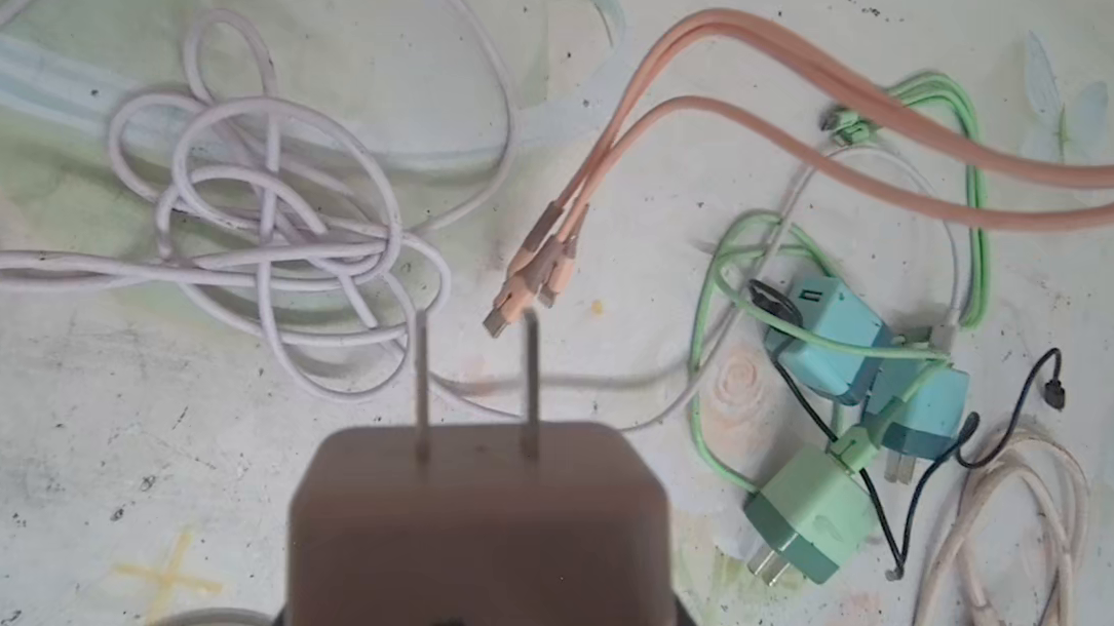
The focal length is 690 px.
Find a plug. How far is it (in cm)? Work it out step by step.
Position in the image: (811, 513)
Endpoints: (753, 572), (856, 475)
Size in the image = sqrt((856 - 753)**2 + (572 - 475)**2) = 141 px
Physical size ~ 6.5 cm
Distance = focal length * physical size / size in the image = 690 * 6.5 / 141 = 31.8 cm
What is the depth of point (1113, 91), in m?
0.473
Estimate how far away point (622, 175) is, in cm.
29.3
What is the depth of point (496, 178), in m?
0.262
